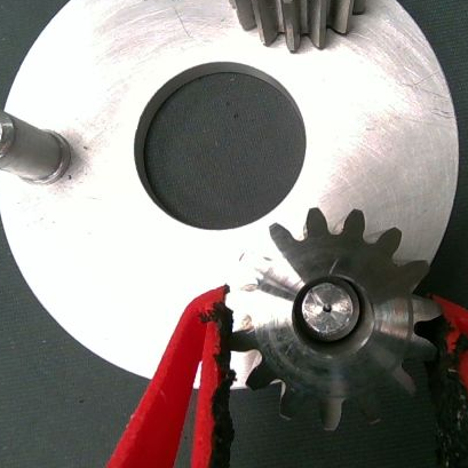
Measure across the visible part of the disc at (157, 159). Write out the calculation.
Physical size ≈ 13.4 cm
Opposite edges: (3, 224), (429, 48)
Size in the image = √((429 - 3)² + (224 - 48)²) = 461 px
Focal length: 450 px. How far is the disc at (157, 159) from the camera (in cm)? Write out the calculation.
Depth = focal length · physical size / size in the image = 450 · 13.4 / 461 = 13.1 cm
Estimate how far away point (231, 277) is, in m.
0.122
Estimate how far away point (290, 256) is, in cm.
8.6
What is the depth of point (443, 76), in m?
0.128
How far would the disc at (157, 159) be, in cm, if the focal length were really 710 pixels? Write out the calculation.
Depth = focal length · physical size / size in the image = 710 · 13.4 / 461 = 20.6 cm
